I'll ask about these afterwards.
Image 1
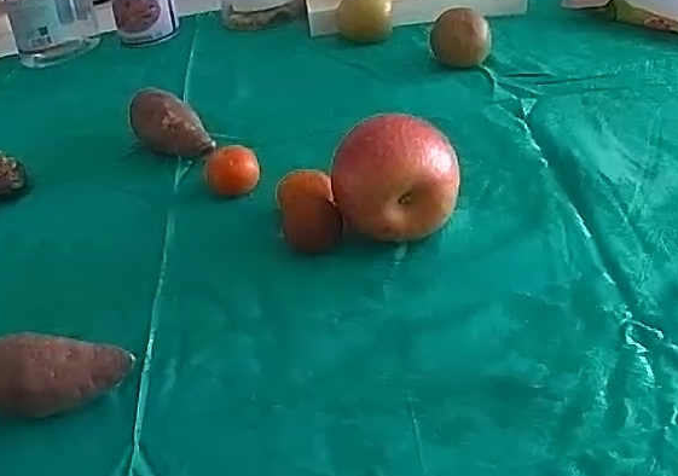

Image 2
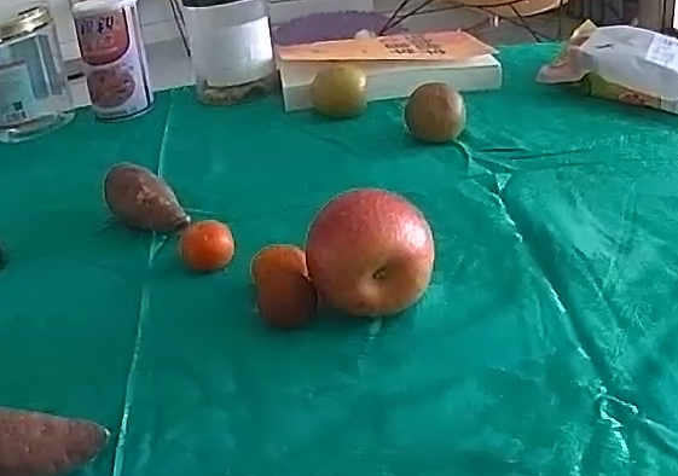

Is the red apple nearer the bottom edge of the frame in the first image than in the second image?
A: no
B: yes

A: no

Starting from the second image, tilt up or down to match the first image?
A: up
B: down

B: down

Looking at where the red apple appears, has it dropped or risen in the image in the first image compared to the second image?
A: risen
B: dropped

A: risen

